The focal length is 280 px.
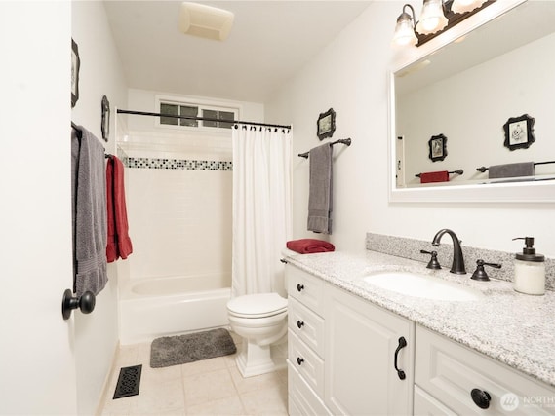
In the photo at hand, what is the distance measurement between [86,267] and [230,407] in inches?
45.7

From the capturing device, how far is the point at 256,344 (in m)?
1.99

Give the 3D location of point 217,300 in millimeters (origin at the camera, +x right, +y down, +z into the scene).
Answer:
(-548, 840, 2569)

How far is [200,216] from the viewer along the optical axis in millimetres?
3285

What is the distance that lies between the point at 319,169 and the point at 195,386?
170 centimetres

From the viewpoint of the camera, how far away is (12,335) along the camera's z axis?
46 centimetres

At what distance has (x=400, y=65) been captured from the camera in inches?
60.3

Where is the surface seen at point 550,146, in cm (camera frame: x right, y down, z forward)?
(94, -21, 97)

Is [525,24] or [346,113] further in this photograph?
[346,113]

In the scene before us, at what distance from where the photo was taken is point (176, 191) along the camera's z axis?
3.18m

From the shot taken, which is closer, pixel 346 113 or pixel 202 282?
pixel 346 113

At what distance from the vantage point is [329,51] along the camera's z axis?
217cm

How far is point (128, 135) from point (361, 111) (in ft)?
7.81

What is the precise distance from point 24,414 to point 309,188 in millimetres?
2024

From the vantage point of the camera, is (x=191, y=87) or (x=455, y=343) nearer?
(x=455, y=343)

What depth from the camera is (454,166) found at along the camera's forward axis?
1.29m

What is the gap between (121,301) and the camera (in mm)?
2368

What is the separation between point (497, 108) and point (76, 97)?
5.70ft

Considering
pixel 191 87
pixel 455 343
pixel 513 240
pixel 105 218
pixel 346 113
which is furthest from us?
pixel 191 87

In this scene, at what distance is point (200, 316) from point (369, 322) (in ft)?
6.44

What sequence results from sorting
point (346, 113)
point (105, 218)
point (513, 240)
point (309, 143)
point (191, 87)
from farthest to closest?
point (191, 87), point (309, 143), point (346, 113), point (105, 218), point (513, 240)

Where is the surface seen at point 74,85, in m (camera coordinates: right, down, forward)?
(-0.85, -0.51, 1.19)

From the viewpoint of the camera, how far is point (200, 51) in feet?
7.44
